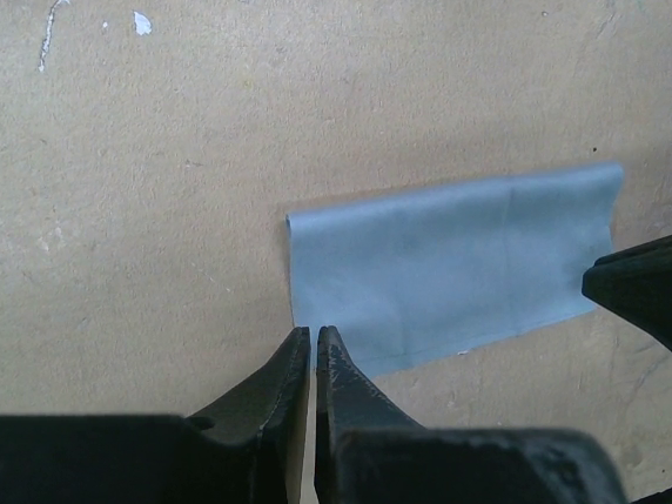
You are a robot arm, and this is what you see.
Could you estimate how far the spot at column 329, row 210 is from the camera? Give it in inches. about 6.6 inches
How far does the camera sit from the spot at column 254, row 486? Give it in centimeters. about 4.9 centimeters
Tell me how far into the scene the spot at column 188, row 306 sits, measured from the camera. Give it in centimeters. about 15.7 centimeters
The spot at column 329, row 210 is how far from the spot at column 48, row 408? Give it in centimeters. about 11.5 centimeters
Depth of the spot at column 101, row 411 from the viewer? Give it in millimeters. about 152 millimeters
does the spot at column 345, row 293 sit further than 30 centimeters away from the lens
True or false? false
